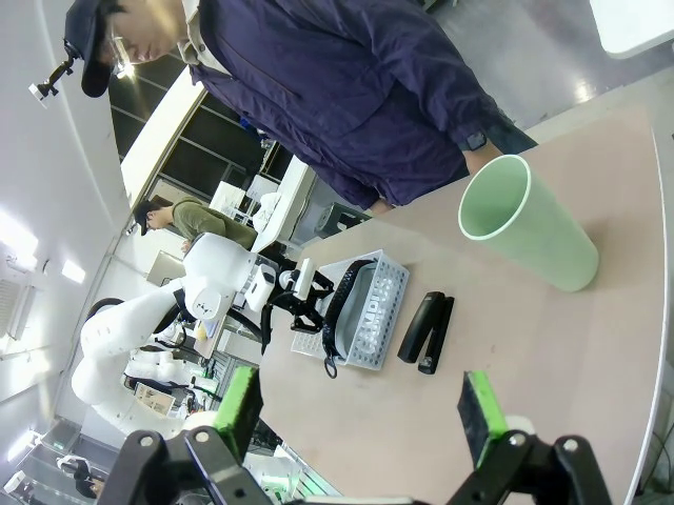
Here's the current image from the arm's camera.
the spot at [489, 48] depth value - 251.1 centimeters
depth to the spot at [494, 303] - 47.4 centimeters
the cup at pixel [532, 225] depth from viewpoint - 29.5 centimeters
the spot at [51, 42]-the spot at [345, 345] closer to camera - the spot at [345, 345]
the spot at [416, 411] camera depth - 51.4 centimeters
